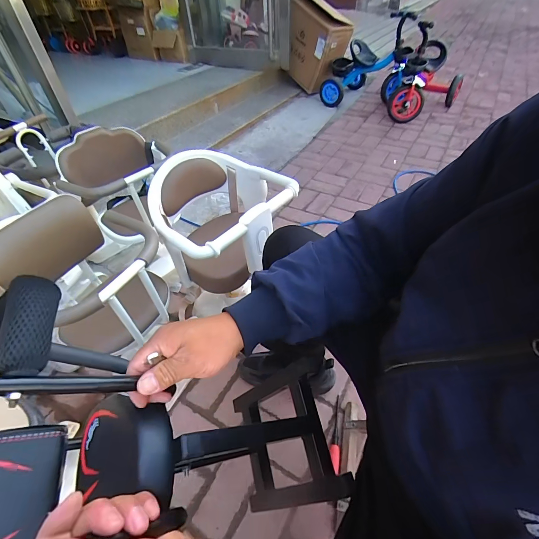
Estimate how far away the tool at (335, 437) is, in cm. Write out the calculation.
Opposite edges: (337, 395), (337, 474)
Physical size across the view ~ 21.0 cm
Size in the image = 474 - 395 = 79 px
Focal length ~ 300 px
Depth = focal length * physical size / size in the image = 300 * 21.0 / 79 = 79.7 cm
